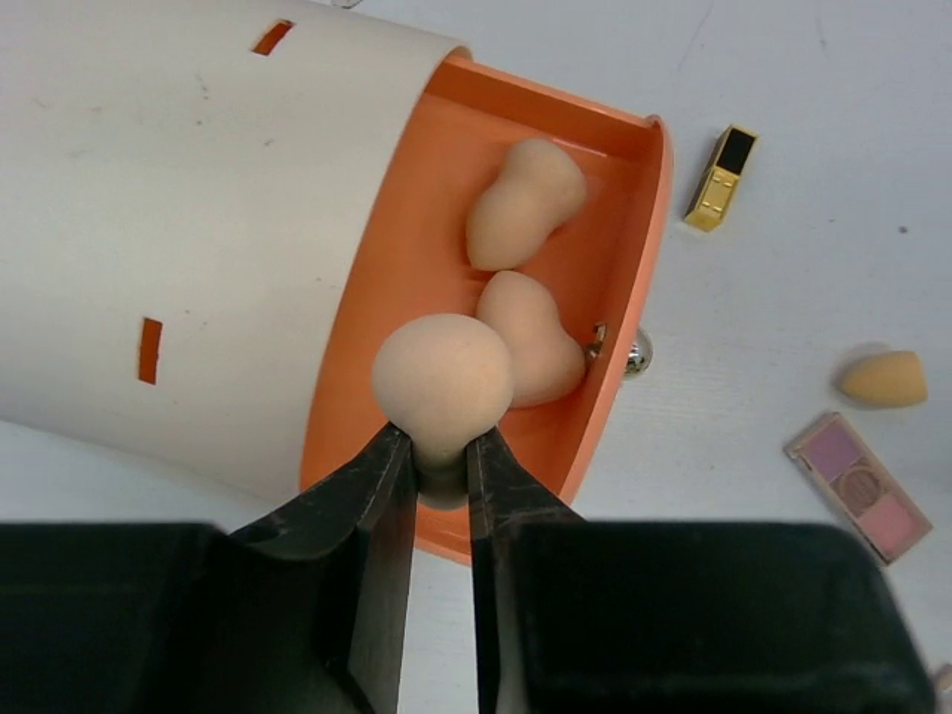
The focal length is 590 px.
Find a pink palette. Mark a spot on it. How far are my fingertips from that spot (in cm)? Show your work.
Where the fingertips would meet: at (443, 428), depth ≈ 14.9 cm
Pink palette: at (830, 452), depth ≈ 41.9 cm
Forward = object depth - fingertip depth = 41.9 - 14.9 = 27.0 cm
Right of the fingertips ≈ 27.0 cm
Down from the fingertips ≈ 4.9 cm
Straight-line distance = √(forward² + right² + down²) = √(27.0² + 27.0² + 4.9²) = 38.5 cm
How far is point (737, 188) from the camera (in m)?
0.425
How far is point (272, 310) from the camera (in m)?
0.178
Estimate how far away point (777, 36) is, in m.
0.460
